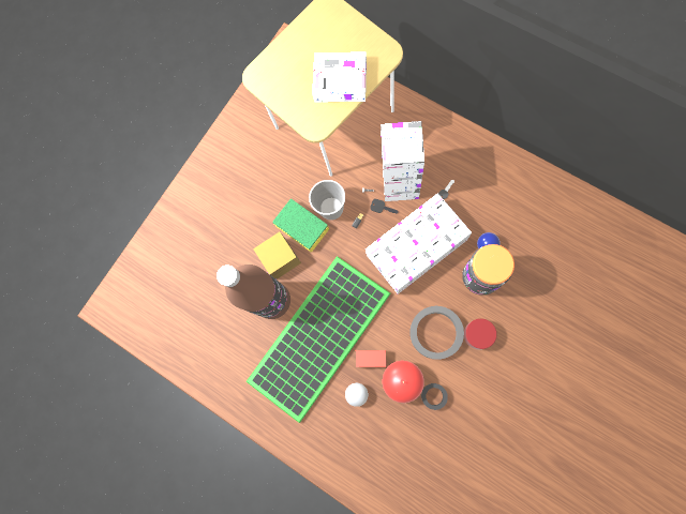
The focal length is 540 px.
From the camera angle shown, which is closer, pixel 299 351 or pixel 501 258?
pixel 501 258

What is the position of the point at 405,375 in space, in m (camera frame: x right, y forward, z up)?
(0.112, 0.958, -0.211)

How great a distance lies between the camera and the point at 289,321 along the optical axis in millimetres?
1053

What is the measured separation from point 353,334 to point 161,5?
1988 millimetres

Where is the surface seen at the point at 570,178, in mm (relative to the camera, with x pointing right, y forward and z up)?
(454, 1073, 157)

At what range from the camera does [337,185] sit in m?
1.042

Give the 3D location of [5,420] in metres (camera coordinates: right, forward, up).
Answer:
(-1.280, 2.044, -0.621)

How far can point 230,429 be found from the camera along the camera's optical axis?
6.435 feet

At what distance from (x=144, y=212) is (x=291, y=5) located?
1.070m

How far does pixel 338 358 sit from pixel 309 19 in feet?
2.040

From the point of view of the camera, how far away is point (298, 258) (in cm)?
108.6

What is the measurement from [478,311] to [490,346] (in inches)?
3.05

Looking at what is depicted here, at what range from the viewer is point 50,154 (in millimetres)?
2253

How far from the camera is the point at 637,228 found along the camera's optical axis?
104.1cm

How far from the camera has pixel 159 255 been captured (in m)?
1.119

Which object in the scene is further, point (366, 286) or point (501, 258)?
point (366, 286)

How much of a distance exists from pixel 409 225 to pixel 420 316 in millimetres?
174

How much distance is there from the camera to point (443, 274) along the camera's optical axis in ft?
3.469

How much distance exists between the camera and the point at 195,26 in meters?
2.314

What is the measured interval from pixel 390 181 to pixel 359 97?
0.532 ft
